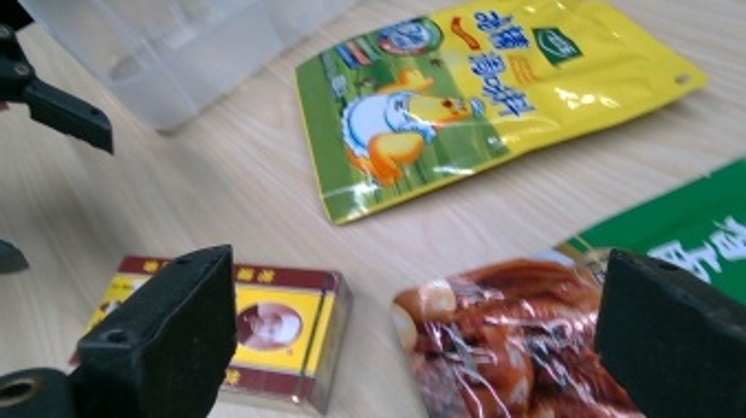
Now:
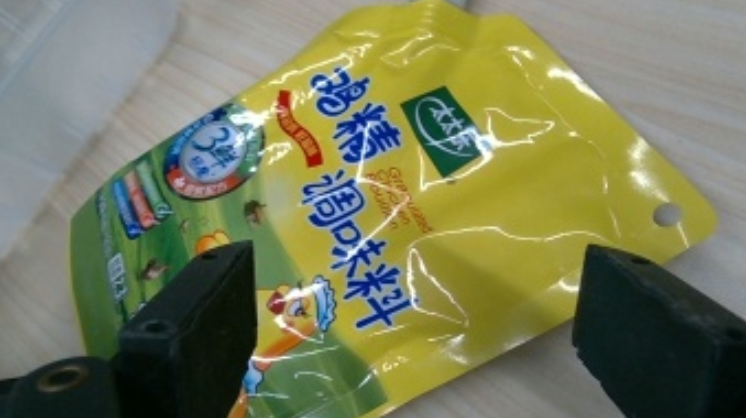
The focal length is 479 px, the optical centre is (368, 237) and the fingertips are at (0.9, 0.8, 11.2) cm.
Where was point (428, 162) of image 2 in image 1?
[544, 57]
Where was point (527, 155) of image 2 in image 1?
[604, 59]
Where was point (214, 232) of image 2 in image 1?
[411, 68]
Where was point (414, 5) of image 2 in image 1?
out of view
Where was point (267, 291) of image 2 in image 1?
[441, 98]
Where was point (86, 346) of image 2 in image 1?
[307, 123]
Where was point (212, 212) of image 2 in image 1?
[409, 61]
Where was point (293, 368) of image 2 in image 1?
[456, 131]
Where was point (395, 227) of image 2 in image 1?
[522, 81]
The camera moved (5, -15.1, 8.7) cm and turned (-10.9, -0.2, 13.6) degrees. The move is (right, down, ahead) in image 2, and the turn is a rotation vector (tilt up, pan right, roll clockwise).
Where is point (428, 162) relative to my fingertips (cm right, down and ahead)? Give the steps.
In image 1: (544, 57)
Lens distortion: small
Without the rotation = (544, 57) rotated by (10.9, 0.2, -13.6) degrees = (501, -99)
Shift in y = -99 - 162 = -261 px
Pixels from centre = -99 - 237 = -336 px
Depth = (focal length · move down - pixels from centre · move ahead) / shift = (479 · (-15.1) - (-336) · 8.7) / (-261) = (-7232.9 - (-2923.2)) / (-261) = -4309.7 / (-261) = 16.5 cm
Right of the camera = (x - centre x) · depth / focal length = (428 - 368) · 16.5 / 479 = 2.1 cm
Down from the camera = (y - centre y) · depth / focal length = (162 - 237) · 16.5 / 479 = -2.6 cm
From the fingertips = (right, down, depth) - fingertips = (2.1, -2.6, 16.5) - (0.9, 0.8, 11.2) = (1.2, -3.4, 5.3) cm
Would the fingertips close on that exact spot? no
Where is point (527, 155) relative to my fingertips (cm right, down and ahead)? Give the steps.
In image 1: (604, 59)
Lens distortion: small
Without the rotation = (604, 59) rotated by (10.9, 0.2, -13.6) degrees = (567, -113)
Shift in y = -113 - 155 = -268 px
Pixels from centre = -113 - 237 = -350 px
Depth = (focal length · move down - pixels from centre · move ahead) / shift = (479 · (-15.1) - (-350) · 8.7) / (-268) = (-7232.9 - (-3045)) / (-268) = -4187.9 / (-268) = 15.6 cm
Right of the camera = (x - centre x) · depth / focal length = (527 - 368) · 15.6 / 479 = 5.2 cm
Down from the camera = (y - centre y) · depth / focal length = (155 - 237) · 15.6 / 479 = -2.7 cm
From the fingertips = (right, down, depth) - fingertips = (5.2, -2.7, 15.6) - (0.9, 0.8, 11.2) = (4.3, -3.5, 4.4) cm
Would the fingertips close on that exact spot? no
